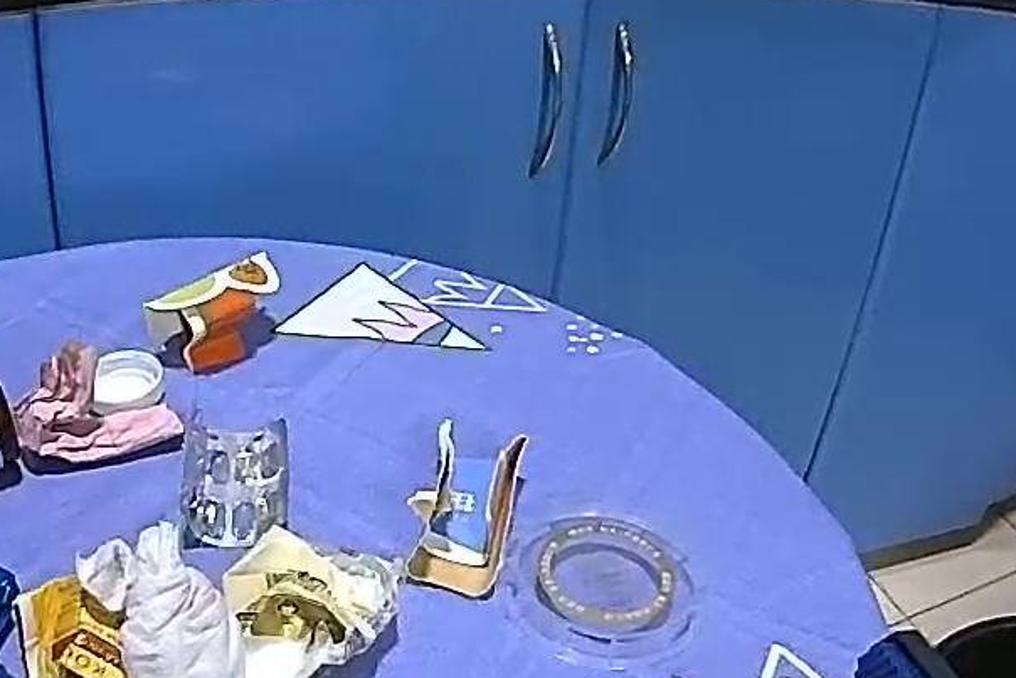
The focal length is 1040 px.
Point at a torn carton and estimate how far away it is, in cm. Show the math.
Pixel: (471, 513)
Edges: (410, 500), (511, 521)
Size in the image = √((511 - 410)² + (521 - 500)²) = 103 px
Real size ≈ 4.3 cm
Distance = focal length · real size / size in the image = 1040 · 4.3 / 103 = 43.4 cm
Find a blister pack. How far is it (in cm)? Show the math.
Pixel: (236, 480)
Edges: (183, 479), (287, 483)
Size in the image = √((287 - 183)² + (483 - 479)²) = 104 px
Real size ≈ 4.5 cm
Distance = focal length · real size / size in the image = 1040 · 4.5 / 104 = 45.0 cm
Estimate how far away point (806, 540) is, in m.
0.445
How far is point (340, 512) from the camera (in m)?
0.440
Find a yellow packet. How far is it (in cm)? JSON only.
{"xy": [71, 628], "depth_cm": 33.8}
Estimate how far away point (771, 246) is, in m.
0.895
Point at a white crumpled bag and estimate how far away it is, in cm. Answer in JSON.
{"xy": [185, 665], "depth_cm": 31.7}
